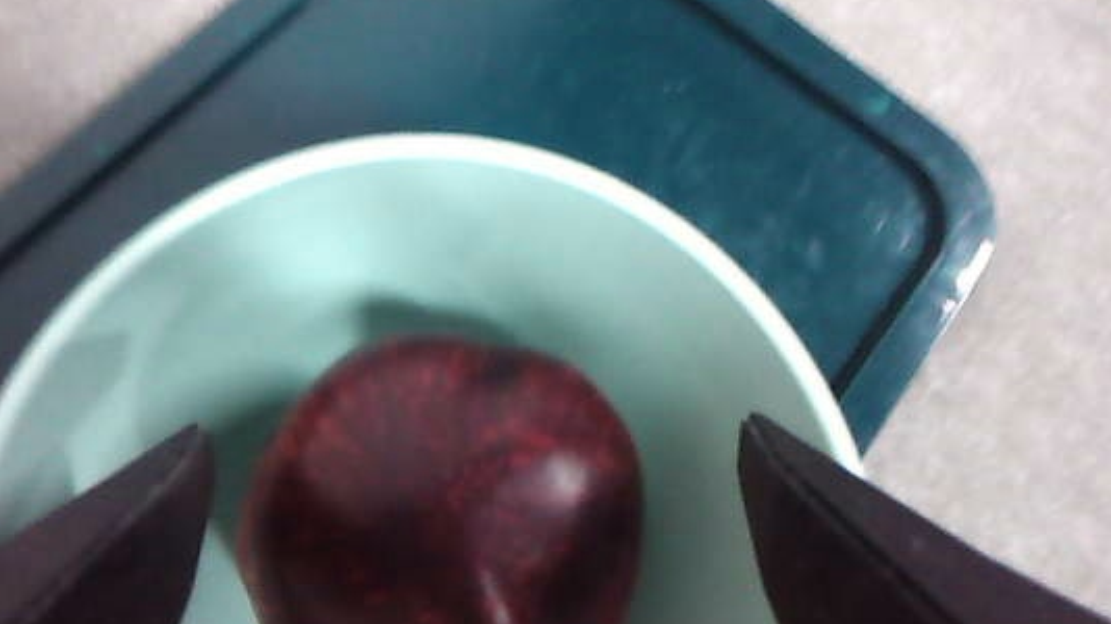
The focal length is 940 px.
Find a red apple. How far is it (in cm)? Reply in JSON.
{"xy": [437, 541], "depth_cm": 12.6}
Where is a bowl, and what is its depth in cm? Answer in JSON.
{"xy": [346, 244], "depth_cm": 16.3}
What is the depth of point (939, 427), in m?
0.200
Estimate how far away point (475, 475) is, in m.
0.131
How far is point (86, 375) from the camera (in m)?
0.137
